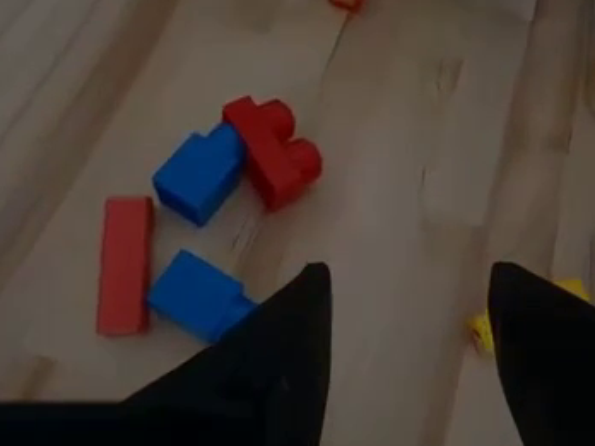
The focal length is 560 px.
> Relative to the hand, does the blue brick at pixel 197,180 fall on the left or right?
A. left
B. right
A
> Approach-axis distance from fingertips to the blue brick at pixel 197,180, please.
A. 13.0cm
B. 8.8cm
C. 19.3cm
C
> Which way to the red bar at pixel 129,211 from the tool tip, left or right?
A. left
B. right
A
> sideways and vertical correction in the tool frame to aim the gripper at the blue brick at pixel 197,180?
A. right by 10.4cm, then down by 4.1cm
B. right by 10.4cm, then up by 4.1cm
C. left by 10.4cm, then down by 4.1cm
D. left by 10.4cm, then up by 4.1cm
C
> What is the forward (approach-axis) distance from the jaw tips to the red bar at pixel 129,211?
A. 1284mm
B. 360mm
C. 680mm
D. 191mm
D
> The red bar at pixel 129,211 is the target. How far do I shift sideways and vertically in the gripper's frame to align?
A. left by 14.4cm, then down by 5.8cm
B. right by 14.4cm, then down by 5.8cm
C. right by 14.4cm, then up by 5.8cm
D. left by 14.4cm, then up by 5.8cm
A
